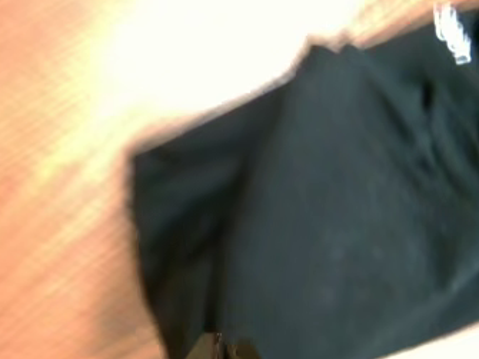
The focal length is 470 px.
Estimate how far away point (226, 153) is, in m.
0.28
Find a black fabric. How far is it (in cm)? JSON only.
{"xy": [422, 185], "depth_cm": 27.5}
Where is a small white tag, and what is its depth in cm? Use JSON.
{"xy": [451, 32], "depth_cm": 27.3}
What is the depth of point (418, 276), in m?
0.28
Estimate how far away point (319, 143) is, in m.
0.28
